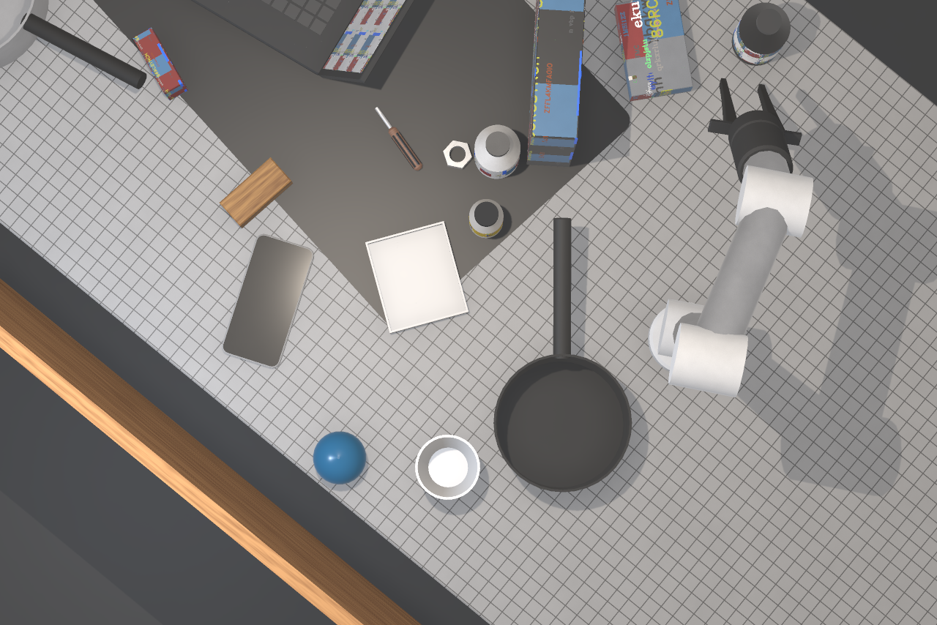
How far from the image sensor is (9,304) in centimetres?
375.8

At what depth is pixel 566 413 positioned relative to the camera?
3419 mm

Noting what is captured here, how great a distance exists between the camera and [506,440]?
3.417m

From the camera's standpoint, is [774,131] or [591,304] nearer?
[774,131]

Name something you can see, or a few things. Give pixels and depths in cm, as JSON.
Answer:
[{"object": "bottle", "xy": [760, 34], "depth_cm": 331.5}]

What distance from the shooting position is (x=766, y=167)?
10.021 feet

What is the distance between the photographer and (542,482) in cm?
341.4

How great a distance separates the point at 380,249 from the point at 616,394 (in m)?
0.349

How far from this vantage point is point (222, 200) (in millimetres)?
3407

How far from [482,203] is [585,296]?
19.7 centimetres

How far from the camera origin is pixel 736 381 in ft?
9.622

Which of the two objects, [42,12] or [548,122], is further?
[42,12]

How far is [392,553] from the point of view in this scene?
4.105 m

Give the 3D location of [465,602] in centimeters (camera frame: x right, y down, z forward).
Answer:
(-0.3, 36.5, 340.9)

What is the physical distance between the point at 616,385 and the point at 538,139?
34.7cm

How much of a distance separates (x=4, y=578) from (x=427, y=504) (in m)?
0.959

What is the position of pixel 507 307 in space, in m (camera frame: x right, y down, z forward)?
(0.050, -0.006, 3.432)
